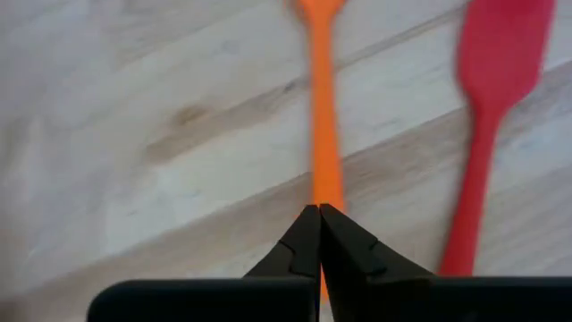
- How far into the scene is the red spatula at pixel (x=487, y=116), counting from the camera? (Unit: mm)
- The red spatula at pixel (x=487, y=116) has a depth from the camera of 139 mm.
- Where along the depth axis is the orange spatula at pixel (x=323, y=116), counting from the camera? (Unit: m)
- The depth of the orange spatula at pixel (x=323, y=116) is 0.150 m.
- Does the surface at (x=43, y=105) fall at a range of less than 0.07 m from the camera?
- Nope.
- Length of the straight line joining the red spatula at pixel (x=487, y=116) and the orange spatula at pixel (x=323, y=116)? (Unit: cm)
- distance from the red spatula at pixel (x=487, y=116) to the orange spatula at pixel (x=323, y=116) is roughly 8.0 cm
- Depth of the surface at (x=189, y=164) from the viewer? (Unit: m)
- The camera is separated from the surface at (x=189, y=164) by 0.159 m.
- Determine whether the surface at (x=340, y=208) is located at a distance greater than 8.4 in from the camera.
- Nope.
